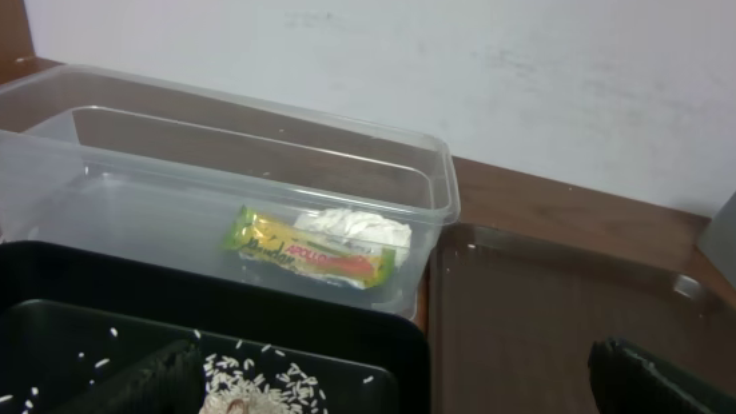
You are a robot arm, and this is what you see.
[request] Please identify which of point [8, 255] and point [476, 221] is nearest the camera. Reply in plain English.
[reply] Comparing point [8, 255] and point [476, 221], the smaller distance from the camera belongs to point [8, 255].
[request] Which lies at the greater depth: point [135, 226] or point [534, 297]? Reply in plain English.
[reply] Of point [135, 226] and point [534, 297], the more remote from the camera is point [534, 297].
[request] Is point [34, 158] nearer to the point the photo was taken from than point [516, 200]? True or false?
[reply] True
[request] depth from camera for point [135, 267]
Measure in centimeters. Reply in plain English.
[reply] Seen from the camera, point [135, 267] lies at a depth of 27.5 centimeters.
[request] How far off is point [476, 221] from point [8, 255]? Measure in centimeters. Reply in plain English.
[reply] As the crow flies, point [8, 255] to point [476, 221] is 38.8 centimeters.
